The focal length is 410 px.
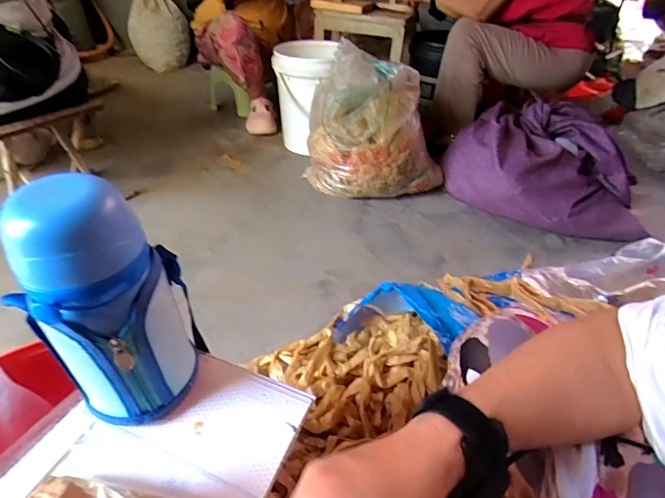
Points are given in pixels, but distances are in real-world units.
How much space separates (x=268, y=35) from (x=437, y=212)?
0.995 m

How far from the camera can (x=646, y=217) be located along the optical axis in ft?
4.501

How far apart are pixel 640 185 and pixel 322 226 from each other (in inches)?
47.29

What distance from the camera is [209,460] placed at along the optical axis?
32.8 cm

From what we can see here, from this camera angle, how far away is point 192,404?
1.198ft

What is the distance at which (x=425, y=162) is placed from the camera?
126.0cm

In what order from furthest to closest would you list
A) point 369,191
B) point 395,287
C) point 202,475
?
point 369,191
point 395,287
point 202,475

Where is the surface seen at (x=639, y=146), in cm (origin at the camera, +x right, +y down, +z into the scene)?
(123.5, -41.4, 164.3)

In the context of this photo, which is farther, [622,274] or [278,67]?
[278,67]

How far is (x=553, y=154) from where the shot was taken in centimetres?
123.6

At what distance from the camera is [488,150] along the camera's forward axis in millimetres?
1202

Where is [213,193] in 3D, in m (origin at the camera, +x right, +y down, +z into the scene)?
(-0.380, -0.175, 1.299)

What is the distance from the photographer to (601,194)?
124.4cm

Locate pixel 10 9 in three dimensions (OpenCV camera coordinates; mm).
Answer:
(-717, -533, 909)

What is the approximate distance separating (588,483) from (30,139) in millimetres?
1722

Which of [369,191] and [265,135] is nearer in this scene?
[369,191]

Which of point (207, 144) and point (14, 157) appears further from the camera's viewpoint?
point (207, 144)

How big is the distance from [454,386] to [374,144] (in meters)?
0.896

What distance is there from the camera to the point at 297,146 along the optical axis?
1587 millimetres

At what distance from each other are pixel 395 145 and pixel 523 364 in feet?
3.324

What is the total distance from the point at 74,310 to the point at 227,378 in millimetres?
161

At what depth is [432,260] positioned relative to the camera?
114.2 centimetres

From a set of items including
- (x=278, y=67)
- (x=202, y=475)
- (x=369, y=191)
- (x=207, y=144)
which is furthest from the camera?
(x=207, y=144)
